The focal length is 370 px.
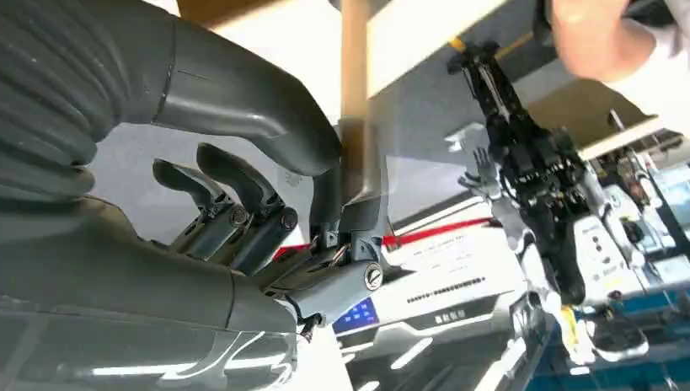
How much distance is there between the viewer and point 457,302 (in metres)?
7.42

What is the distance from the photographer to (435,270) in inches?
300.46

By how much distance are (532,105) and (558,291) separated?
62.67 inches

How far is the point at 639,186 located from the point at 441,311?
4725mm

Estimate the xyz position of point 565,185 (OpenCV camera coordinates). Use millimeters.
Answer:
(1095, -48, 1792)

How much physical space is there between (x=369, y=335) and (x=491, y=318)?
2.81 meters

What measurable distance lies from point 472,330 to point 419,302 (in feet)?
3.85

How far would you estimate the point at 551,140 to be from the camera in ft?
6.28

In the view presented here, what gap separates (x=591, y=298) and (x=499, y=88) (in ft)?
3.79

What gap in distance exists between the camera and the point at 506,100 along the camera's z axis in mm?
1983

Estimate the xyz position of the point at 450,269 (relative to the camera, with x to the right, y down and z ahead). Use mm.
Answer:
(2169, 1521, 7475)

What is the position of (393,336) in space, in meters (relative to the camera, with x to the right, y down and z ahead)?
(1.081, 3.178, 8.152)

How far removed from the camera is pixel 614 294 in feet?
5.37

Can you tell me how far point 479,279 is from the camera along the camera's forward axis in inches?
282.69

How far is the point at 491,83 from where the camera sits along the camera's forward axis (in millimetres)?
2013

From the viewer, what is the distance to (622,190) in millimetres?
3689

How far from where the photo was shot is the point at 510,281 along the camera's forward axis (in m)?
6.86

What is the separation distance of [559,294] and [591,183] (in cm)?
62.2
